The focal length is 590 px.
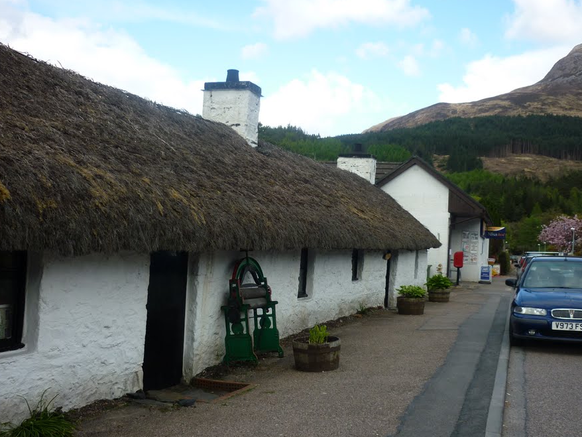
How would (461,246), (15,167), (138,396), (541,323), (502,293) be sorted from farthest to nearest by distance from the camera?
(461,246) → (502,293) → (541,323) → (138,396) → (15,167)

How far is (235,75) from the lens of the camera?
14.8 metres

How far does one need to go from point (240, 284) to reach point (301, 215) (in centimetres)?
217

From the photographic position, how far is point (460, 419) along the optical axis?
626 cm

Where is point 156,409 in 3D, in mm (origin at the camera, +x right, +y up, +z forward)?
(-1506, -2142, 6662)

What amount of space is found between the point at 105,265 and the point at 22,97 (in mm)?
2538

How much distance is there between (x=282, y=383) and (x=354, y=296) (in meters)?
7.42

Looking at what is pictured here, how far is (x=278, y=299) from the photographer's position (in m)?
10.7

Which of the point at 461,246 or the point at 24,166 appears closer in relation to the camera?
the point at 24,166

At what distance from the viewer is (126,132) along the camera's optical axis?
877cm

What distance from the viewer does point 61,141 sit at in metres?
6.79

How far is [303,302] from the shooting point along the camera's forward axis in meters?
12.0

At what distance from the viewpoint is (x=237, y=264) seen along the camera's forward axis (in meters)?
8.81

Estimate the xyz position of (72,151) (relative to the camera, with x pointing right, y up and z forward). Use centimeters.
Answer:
(-247, 76, 673)

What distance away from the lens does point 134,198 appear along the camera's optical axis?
6518 millimetres

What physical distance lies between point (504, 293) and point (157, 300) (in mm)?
20657

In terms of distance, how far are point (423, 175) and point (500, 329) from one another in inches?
612

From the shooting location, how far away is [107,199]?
19.9 ft

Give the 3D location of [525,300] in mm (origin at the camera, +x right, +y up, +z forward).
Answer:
(4080, -1431, 10262)

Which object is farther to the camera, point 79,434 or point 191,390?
point 191,390

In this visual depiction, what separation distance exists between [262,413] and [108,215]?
8.69ft

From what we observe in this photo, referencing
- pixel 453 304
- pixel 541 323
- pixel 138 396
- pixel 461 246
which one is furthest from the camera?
pixel 461 246
